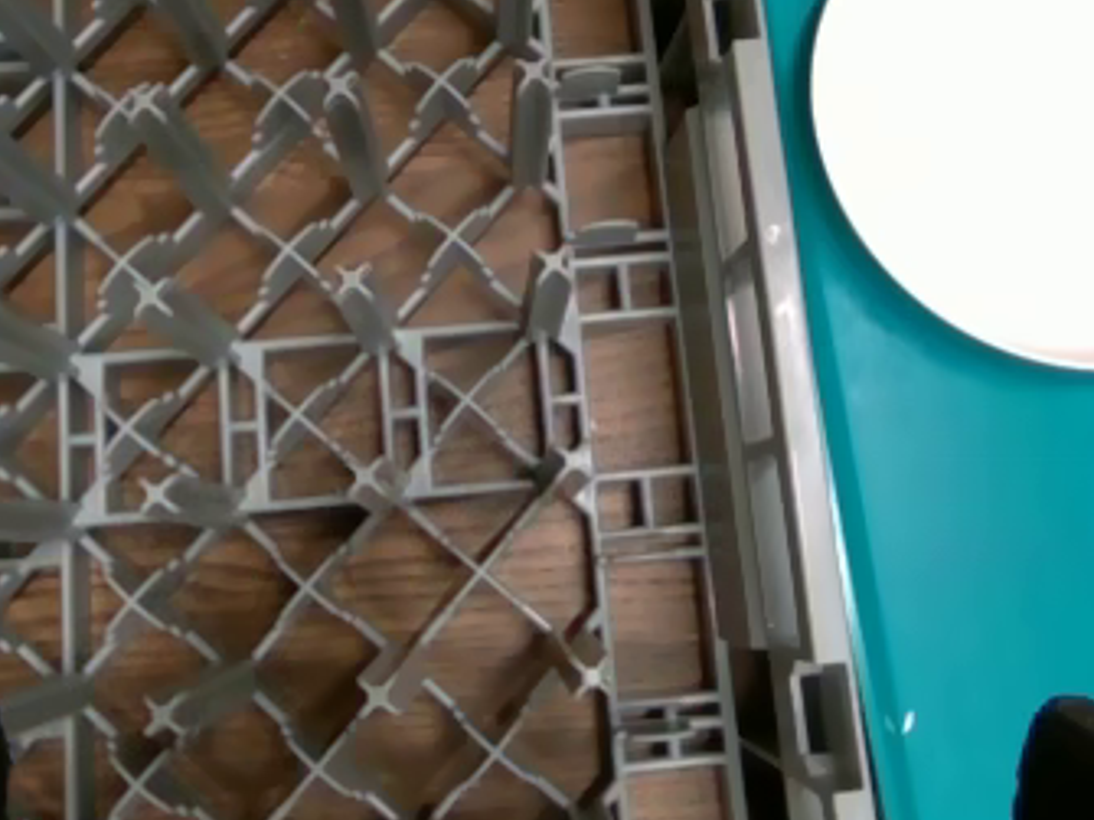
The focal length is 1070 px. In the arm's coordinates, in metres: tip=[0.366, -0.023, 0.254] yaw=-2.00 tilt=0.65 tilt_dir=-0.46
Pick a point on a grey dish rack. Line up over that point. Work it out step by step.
Grey dish rack: at (122, 360)
Spot straight below the gripper: (487, 621)
Gap right in the picture: about -0.121 m
Gap up in the picture: about 0.081 m
Picture right, in the arm's axes = (cos(yaw), sin(yaw)) = (cos(-2.00), sin(-2.00)) = (-0.416, -0.909)
Picture up, in the arm's axes = (-sin(yaw), cos(yaw)) = (0.909, -0.416)
Move = gap right * picture right + gap up * picture up = -0.121 * (-0.416, -0.909) + 0.081 * (0.909, -0.416) = (0.124, 0.076) m
New position = tip + move = (0.366, -0.023) + (0.124, 0.076) = (0.490, 0.053) m
Distance to move = sqrt(0.124^2 + 0.076^2) = 0.145 m
Lined up before moving (within 0.02 m)? 0.145 >= 0.02, so no
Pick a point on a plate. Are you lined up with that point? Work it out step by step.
Plate: at (1089, 99)
Spot straight below the gripper: (487, 621)
Gap right in the picture: about 0.213 m
Gap up in the picture: about 0.184 m
Picture right, in the arm's axes = (cos(yaw), sin(yaw)) = (cos(-2.00), sin(-2.00)) = (-0.416, -0.909)
Picture up, in the arm's axes = (-sin(yaw), cos(yaw)) = (0.909, -0.416)
Move = gap right * picture right + gap up * picture up = 0.213 * (-0.416, -0.909) + 0.184 * (0.909, -0.416) = (0.079, -0.270) m
New position = tip + move = (0.366, -0.023) + (0.079, -0.270) = (0.445, -0.293) m
Distance to move = sqrt(0.079^2 + (-0.270)^2) = 0.281 m
Lined up (within 0.02 m)? 0.281 >= 0.02, so no
